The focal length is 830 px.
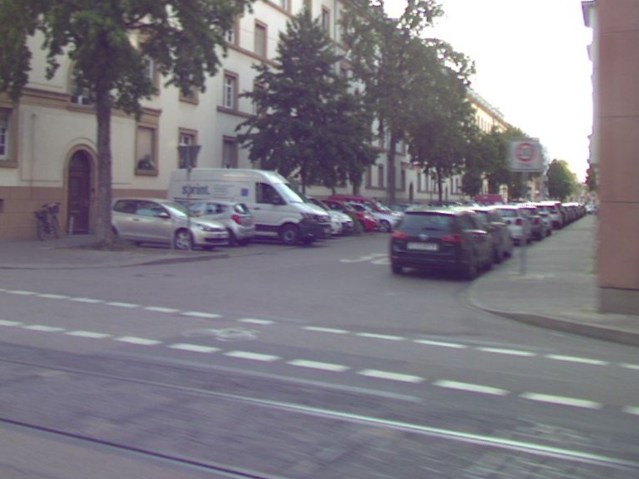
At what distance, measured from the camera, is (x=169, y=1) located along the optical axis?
74.2 feet

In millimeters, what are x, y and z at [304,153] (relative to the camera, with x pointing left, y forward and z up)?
(708, 36116, 3641)

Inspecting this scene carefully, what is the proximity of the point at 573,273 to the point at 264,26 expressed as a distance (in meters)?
29.5

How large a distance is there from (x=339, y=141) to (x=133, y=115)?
12.3m

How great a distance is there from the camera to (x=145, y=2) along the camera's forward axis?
19.0 m

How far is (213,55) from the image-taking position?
2292cm

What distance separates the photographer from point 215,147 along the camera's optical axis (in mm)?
38405

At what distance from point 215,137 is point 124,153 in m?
8.60

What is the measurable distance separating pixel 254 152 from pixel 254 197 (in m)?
8.49

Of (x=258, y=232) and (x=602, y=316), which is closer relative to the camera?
(x=602, y=316)

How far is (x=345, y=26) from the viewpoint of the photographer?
169 feet

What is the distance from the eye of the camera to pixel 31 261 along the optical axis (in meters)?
19.0

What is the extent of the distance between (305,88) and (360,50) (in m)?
13.5

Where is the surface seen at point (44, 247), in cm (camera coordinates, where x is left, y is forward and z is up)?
(817, 2398, -26)

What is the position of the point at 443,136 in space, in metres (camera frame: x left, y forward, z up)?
(-7.39, 50.39, 6.07)

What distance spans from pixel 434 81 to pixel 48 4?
36.1 meters

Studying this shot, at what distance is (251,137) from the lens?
129 feet

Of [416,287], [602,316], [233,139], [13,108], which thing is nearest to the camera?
[602,316]

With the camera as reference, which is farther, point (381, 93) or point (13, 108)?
point (381, 93)

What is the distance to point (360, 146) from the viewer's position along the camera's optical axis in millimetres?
37475

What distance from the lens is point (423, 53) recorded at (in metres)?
51.5

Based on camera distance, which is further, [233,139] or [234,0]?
[233,139]

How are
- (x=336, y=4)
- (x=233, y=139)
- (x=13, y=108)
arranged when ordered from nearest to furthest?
(x=13, y=108) < (x=233, y=139) < (x=336, y=4)
